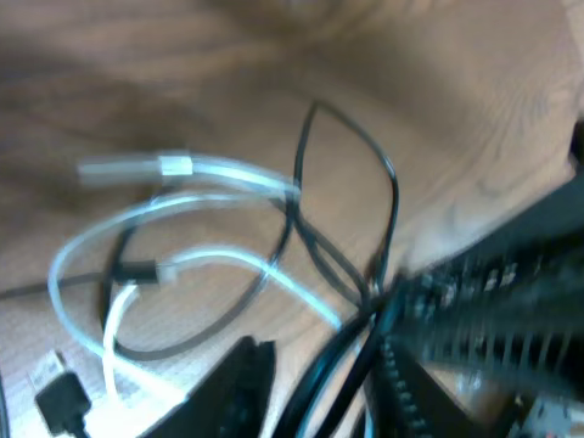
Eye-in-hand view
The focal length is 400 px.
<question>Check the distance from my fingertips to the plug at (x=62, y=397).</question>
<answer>6.5 inches</answer>
